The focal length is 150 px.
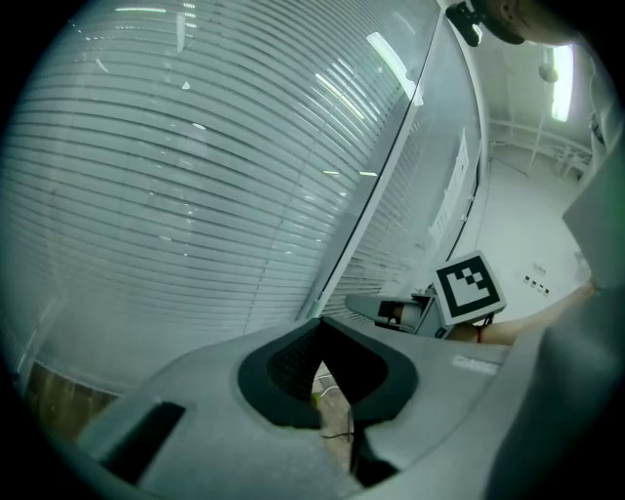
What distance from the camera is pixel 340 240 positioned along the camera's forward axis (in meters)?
0.37

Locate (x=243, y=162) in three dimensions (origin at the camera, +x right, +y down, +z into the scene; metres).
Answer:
(-0.113, -0.129, 0.197)

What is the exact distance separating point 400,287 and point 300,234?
76.6 cm

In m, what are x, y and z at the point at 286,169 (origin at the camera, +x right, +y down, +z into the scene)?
(-0.053, -0.132, 0.236)

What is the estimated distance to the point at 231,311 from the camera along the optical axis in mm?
300

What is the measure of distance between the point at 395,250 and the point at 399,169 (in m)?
0.31

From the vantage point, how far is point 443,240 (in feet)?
3.00

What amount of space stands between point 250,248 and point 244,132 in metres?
0.20

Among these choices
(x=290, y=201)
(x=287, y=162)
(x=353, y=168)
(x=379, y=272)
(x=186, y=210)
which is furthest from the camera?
(x=379, y=272)

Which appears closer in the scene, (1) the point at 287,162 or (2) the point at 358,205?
(1) the point at 287,162

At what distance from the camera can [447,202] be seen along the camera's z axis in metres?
0.65

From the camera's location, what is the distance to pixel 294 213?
0.927ft

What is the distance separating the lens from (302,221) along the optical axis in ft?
0.98

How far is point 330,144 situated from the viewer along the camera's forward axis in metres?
0.25

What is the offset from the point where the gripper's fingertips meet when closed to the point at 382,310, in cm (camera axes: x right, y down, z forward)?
(7.1, 2.5, 5.2)

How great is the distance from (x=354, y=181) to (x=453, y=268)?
0.27 m

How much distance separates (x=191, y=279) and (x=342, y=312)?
50.9 centimetres

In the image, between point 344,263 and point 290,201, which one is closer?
point 290,201

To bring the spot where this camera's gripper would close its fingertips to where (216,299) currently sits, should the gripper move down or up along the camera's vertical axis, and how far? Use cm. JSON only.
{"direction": "down", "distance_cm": 6.1}

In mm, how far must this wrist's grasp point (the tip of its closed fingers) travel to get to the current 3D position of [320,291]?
286

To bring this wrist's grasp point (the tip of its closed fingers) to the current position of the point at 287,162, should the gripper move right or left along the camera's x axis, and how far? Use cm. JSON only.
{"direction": "left", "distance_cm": 5.8}

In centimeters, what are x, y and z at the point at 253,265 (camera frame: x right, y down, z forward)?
(-12.9, 3.9, 28.4)

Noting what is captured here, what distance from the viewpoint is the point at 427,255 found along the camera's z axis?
2.637 ft

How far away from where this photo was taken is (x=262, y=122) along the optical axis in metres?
0.18

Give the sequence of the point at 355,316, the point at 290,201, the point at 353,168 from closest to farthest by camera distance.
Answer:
the point at 290,201 → the point at 353,168 → the point at 355,316

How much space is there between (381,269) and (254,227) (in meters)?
0.49

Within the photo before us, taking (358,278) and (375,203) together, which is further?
(358,278)
